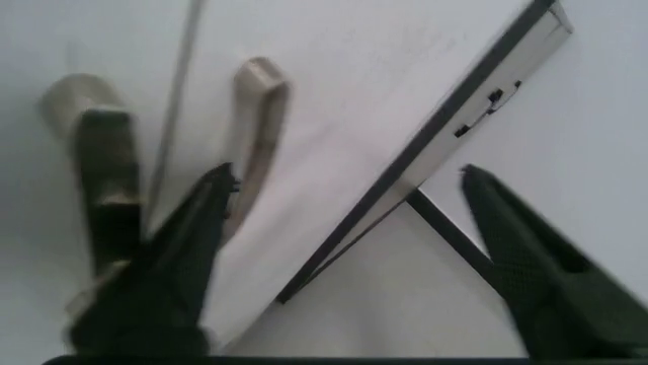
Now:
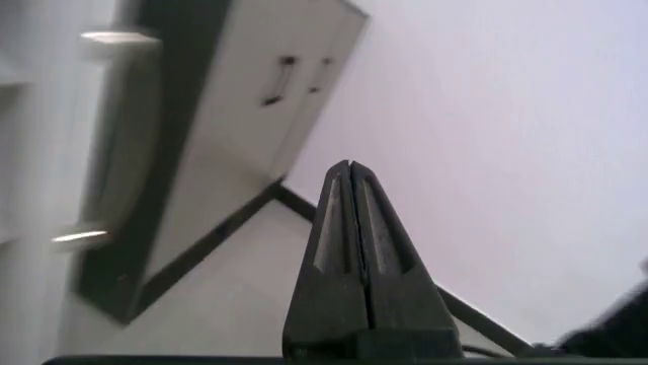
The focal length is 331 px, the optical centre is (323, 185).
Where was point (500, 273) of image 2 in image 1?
out of view
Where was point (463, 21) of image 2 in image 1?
out of view
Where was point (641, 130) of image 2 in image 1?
out of view
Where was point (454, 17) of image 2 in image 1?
out of view
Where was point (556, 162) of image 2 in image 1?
out of view
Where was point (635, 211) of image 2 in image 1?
out of view
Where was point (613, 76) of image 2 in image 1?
out of view
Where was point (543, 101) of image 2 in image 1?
out of view
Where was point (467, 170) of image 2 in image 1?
out of view
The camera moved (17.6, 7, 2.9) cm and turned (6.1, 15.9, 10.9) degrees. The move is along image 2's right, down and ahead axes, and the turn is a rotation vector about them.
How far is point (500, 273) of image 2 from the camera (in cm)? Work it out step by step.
In image 1: out of view, so can't triangulate
Depth by eye ≈ 108.6 cm
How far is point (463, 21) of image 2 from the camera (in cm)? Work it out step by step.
In image 1: out of view, so can't triangulate
Depth by eye ≈ 87.8 cm
